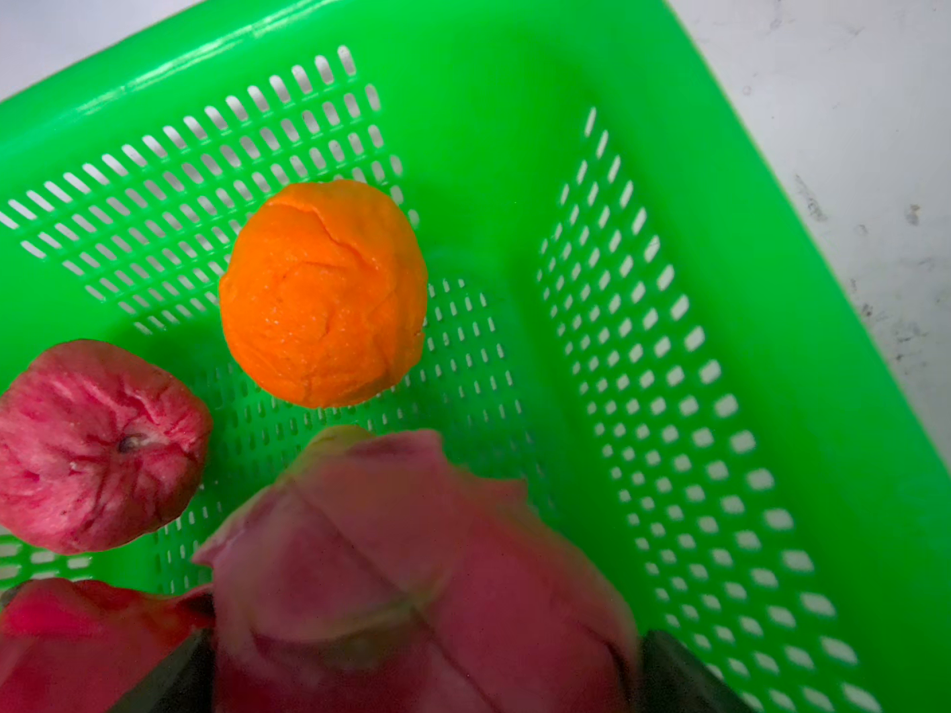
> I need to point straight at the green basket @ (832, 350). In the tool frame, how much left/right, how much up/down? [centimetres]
right 6.9, up 6.0
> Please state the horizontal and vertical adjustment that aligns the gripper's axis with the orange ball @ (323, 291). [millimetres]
left 31, up 55
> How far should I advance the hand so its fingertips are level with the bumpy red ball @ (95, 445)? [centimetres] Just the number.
6.2
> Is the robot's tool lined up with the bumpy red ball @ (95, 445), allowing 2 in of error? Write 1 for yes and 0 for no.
0
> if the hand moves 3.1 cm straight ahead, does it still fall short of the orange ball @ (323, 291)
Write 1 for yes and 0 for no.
1
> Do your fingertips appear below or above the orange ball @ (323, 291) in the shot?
below
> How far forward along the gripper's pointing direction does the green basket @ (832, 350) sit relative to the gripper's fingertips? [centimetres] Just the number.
1.1
